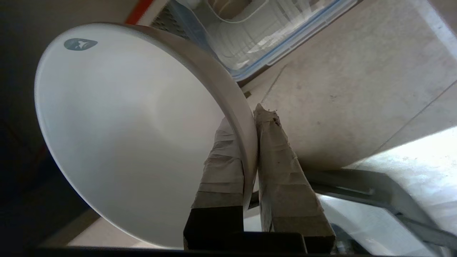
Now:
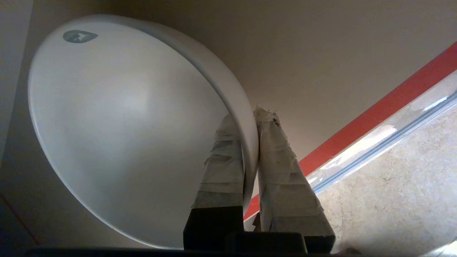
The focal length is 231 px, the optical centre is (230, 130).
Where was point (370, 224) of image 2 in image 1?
[311, 136]
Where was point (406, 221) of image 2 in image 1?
[340, 135]
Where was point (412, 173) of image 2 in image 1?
[354, 90]
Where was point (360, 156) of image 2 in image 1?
[297, 26]
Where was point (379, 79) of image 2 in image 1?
out of view
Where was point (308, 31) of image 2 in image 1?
out of view
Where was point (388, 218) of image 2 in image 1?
[326, 131]
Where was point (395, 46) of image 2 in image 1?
out of view
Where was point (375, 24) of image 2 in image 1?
out of view
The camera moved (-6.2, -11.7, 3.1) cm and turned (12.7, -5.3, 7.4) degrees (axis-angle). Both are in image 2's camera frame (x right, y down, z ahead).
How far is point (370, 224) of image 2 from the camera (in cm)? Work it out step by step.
Match in image 1: (311, 136)
Lens distortion: small
Without the rotation = (311, 136) rotated by (-12.7, 5.3, -7.4) degrees = (342, 177)
Shift in y = 177 - 224 = -47 px
Pixels from centre = 177 - 130 = 47 px
Depth = (focal length × move down - pixels from centre × move ahead) / shift = (231 × (-11.7) - 47 × 3.1) / (-47) = (-2702.7 - 145.7) / (-47) = -2848.4 / (-47) = 60.6 cm
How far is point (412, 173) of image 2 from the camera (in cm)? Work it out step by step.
Match in image 1: (354, 90)
Lens distortion: small
Without the rotation = (354, 90) rotated by (-12.7, 5.3, -7.4) degrees = (377, 123)
Shift in y = 123 - 173 = -50 px
Pixels from centre = 123 - 130 = -7 px
Depth = (focal length × move down - pixels from centre × move ahead) / shift = (231 × (-11.7) - (-7) × 3.1) / (-50) = (-2702.7 - (-21.7)) / (-50) = -2681 / (-50) = 53.6 cm
